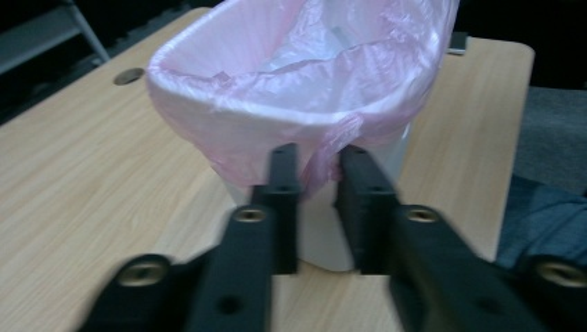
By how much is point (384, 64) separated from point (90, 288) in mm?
270

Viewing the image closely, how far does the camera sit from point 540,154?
1012mm

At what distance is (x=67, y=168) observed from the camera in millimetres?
340

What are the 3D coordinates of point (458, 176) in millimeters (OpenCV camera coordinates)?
(147, 10, 264)

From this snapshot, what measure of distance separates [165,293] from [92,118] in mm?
433

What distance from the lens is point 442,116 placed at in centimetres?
31.6

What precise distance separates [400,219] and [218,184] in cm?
24.3

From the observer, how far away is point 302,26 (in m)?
0.195

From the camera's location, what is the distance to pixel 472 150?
28.1 cm

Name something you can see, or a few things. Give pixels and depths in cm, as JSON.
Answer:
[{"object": "bag", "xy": [326, 148], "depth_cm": 9.4}]

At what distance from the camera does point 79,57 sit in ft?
6.354

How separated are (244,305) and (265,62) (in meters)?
0.179

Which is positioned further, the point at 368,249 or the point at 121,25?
the point at 121,25

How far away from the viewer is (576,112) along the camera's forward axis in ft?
3.638

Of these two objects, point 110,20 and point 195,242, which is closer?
point 195,242

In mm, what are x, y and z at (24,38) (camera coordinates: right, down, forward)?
(-1415, -674, 1575)

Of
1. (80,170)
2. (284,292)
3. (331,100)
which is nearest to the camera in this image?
(331,100)

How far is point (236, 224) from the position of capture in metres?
0.070
